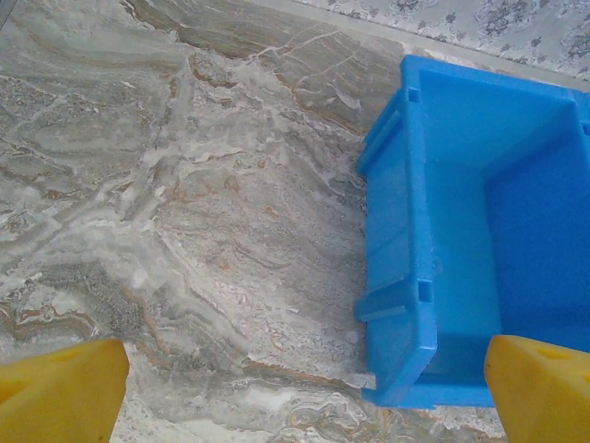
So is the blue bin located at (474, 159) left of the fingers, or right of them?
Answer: Right.
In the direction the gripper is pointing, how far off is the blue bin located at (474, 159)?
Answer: 283 millimetres along the approach axis.
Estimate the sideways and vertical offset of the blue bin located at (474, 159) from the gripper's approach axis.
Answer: Move 169 millimetres to the right and 26 millimetres down.
